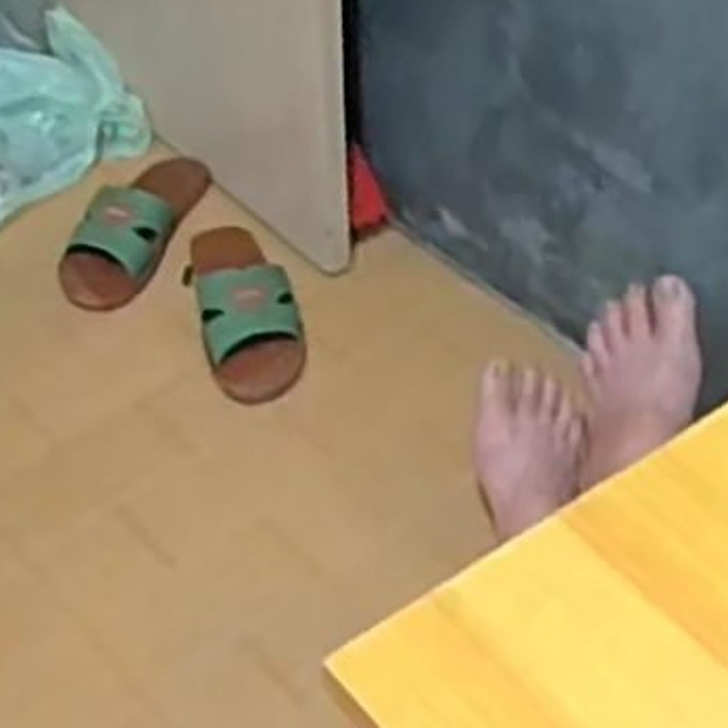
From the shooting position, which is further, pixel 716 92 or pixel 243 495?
pixel 243 495

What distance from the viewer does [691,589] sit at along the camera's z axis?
1.426 ft

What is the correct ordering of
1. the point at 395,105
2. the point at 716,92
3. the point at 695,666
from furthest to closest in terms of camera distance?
the point at 395,105 > the point at 716,92 > the point at 695,666

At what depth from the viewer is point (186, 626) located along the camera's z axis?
3.271 feet

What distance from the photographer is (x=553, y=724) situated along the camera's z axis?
408 millimetres

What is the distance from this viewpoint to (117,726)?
3.131 ft

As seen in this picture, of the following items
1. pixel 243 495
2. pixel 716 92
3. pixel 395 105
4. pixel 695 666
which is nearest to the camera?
pixel 695 666

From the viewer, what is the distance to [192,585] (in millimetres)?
1026

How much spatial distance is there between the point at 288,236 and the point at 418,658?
36.35 inches

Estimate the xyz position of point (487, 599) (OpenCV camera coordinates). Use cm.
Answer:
(3.8, 7.3, 43.4)

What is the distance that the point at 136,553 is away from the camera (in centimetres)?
106.0

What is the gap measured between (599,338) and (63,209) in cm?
59.1

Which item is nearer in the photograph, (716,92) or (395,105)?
(716,92)

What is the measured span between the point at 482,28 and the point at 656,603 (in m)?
0.786

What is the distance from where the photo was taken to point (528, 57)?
110.3 centimetres

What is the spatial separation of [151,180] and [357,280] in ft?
0.876

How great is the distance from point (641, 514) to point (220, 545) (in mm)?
640

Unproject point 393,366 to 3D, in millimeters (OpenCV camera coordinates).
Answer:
(24, 2, 1190)

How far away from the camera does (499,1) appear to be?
1100 millimetres

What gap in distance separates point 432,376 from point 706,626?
2.455ft

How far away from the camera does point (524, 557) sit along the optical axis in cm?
44.2

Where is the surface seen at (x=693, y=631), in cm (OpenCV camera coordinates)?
(9.8, 8.0, 42.3)

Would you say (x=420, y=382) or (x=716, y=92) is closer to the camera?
(x=716, y=92)
